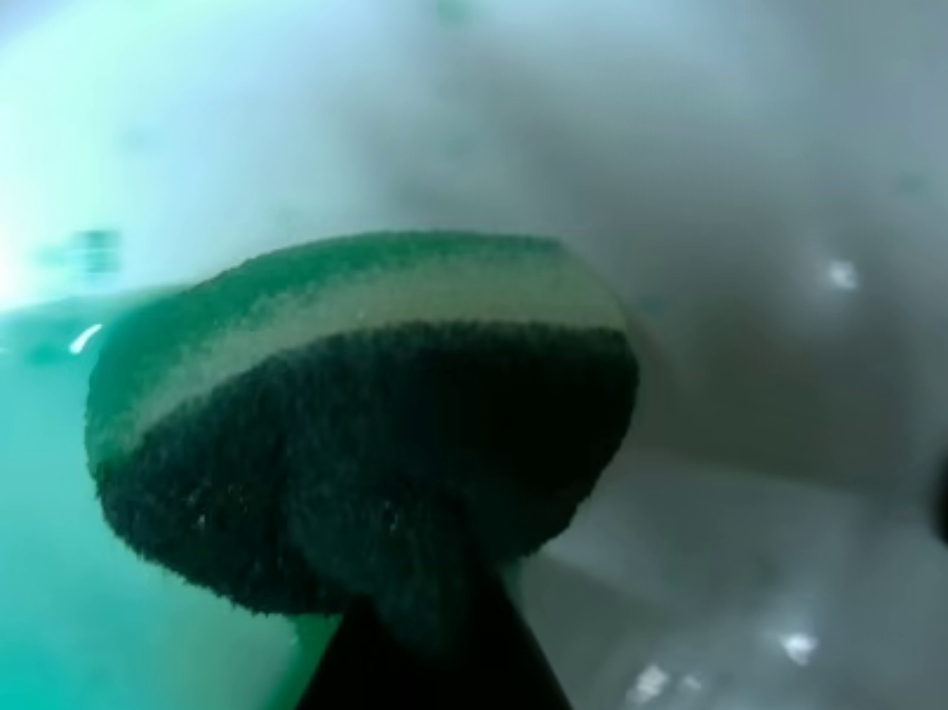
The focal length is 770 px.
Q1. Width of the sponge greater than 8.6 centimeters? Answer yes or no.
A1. no

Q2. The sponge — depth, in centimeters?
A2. roughly 8.9 centimeters

